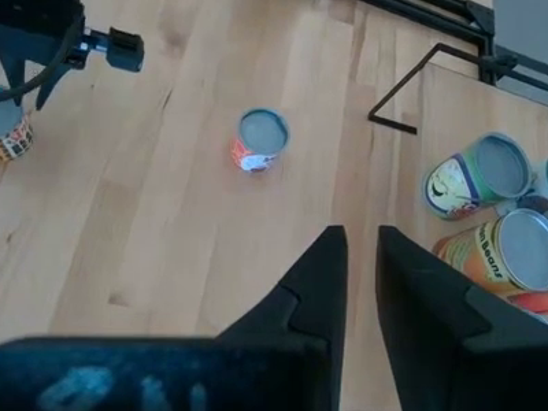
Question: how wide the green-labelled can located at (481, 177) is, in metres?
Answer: Something like 0.056 metres.

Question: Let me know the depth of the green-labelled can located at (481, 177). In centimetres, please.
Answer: It's roughly 39.5 centimetres from the lens.

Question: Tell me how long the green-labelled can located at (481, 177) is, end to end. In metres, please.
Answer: Looks like 0.103 metres.

